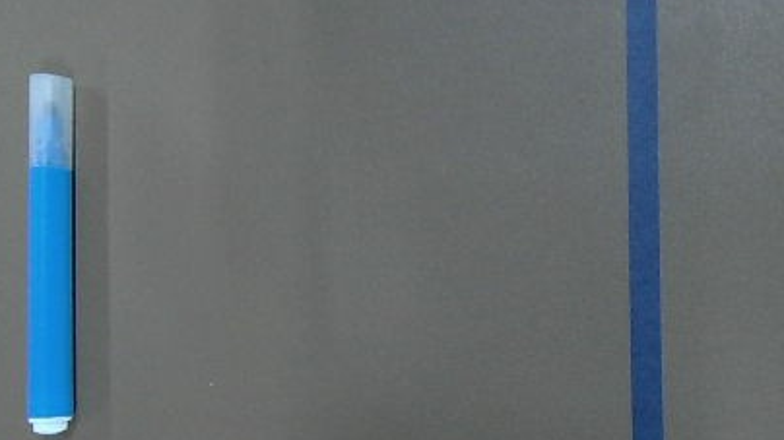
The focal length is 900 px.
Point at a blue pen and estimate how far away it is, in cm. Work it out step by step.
Pixel: (51, 340)
Endpoints: (50, 74), (50, 433)
Apparent span = 433 − 74 = 359 px
Real span ≈ 13.4 cm
Depth = focal length × real span / apparent span = 900 × 13.4 / 359 = 33.6 cm
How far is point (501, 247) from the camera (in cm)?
31.0
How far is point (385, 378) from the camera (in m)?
0.315
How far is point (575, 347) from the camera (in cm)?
30.3
